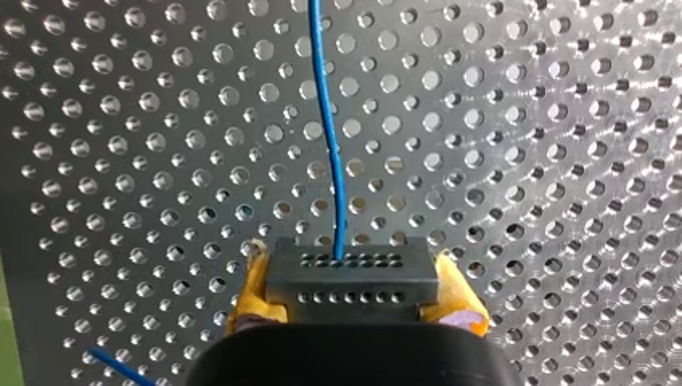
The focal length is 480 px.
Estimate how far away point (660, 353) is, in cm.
26.9
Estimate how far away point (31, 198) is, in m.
0.257
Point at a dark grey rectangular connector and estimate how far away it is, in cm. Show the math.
Location: (370, 287)
Endpoints: (266, 280), (436, 280)
Span in the image = 436 − 266 = 170 px
Real span ≈ 4.1 cm
Depth = focal length × real span / span in the image = 480 × 4.1 / 170 = 11.6 cm
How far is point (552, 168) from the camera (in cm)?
24.4
